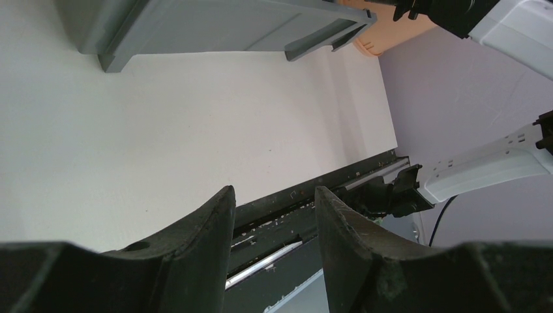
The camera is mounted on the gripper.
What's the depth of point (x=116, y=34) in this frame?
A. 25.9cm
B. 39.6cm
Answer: A. 25.9cm
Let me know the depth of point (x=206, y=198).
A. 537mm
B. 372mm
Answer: B. 372mm
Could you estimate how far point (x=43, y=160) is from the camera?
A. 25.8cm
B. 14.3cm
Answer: A. 25.8cm
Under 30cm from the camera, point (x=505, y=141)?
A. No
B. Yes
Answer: A. No
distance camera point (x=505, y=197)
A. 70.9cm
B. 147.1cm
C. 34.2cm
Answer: A. 70.9cm
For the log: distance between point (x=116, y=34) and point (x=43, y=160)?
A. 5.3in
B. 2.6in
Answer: A. 5.3in
